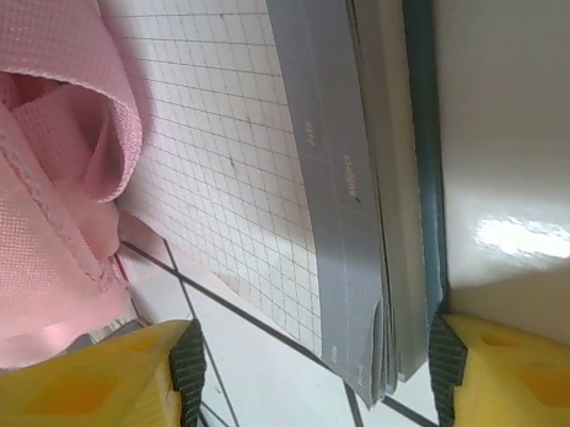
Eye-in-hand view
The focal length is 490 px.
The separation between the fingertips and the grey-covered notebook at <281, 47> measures six centimetres.
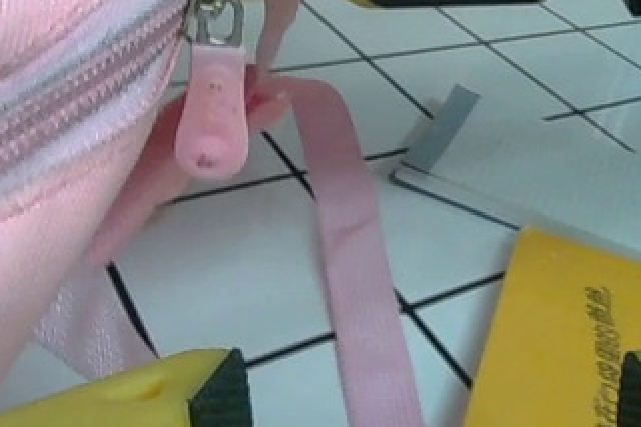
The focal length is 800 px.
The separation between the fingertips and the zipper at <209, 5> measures eight centimetres.
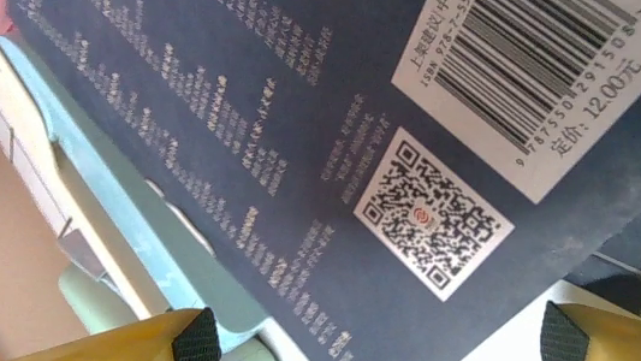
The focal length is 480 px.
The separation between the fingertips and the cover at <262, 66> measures six centimetres.
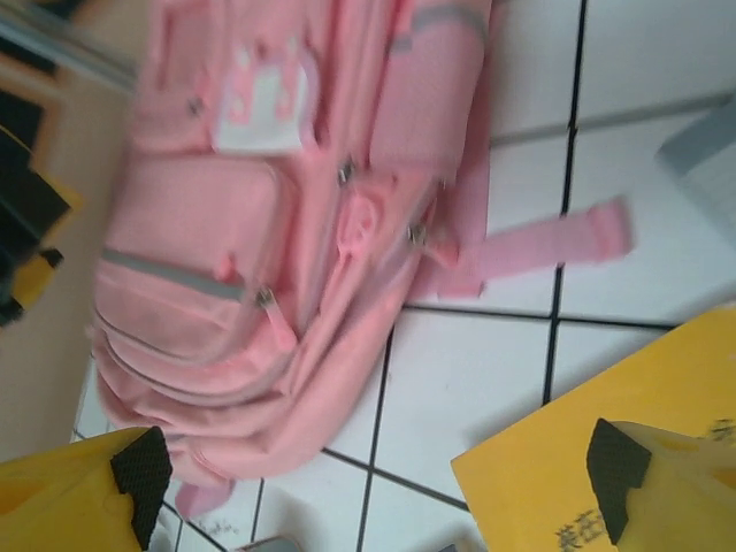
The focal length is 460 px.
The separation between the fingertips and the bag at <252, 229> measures twenty-two centimetres.
